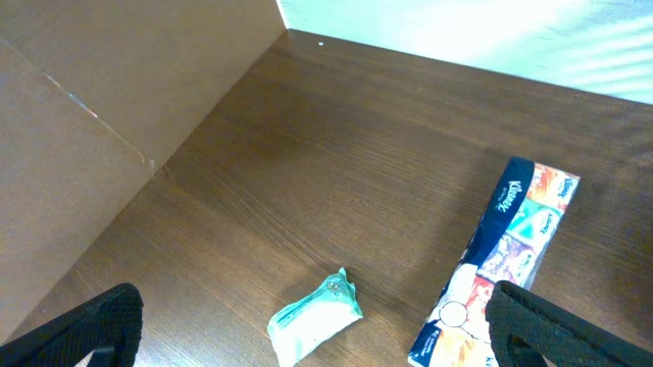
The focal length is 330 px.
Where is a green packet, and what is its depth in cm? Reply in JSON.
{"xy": [311, 319], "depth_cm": 37.2}
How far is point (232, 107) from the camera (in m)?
0.653
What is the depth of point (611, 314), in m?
0.342
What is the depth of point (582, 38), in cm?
43.2
